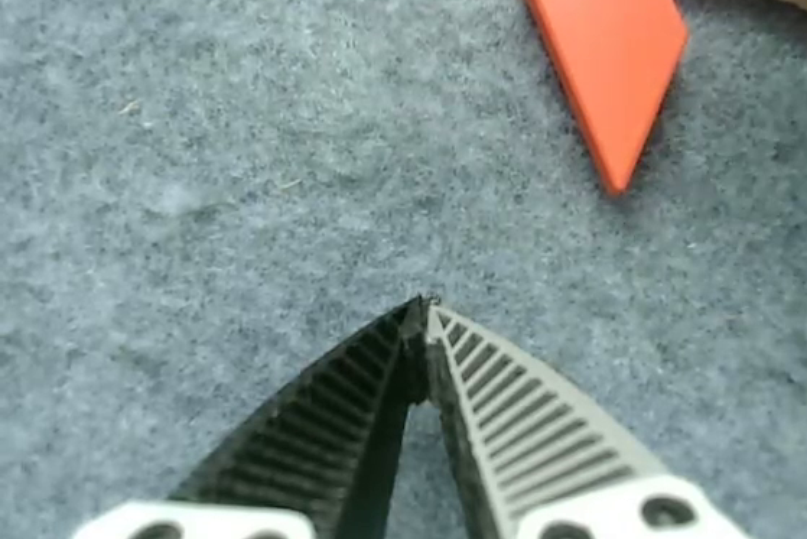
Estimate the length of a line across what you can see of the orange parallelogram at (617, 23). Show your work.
Physical size ≈ 2.6 cm
Edge pixels: (548, 53), (672, 0)
Size in the image = √((672 - 548)² + (53 - 0)²) = 135 px
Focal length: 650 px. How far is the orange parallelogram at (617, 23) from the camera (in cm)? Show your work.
Distance = focal length × physical size / size in the image = 650 × 2.6 / 135 = 12.5 cm
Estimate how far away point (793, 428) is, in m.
0.13
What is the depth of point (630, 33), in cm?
12.8
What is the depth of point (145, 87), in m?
0.14
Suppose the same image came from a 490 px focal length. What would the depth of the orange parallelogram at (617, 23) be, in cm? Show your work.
Distance = focal length × physical size / size in the image = 490 × 2.6 / 135 = 9.4 cm
